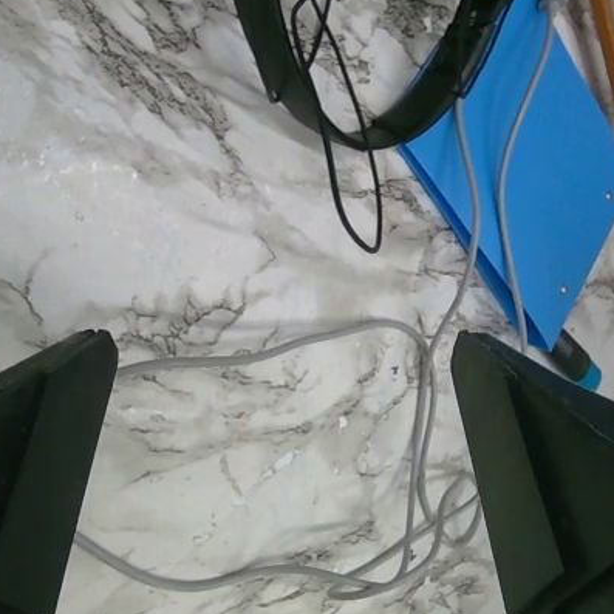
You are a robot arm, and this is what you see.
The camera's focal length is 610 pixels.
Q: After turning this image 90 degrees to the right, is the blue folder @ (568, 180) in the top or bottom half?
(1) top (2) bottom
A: 2
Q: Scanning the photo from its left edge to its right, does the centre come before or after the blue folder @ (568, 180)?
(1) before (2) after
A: 1
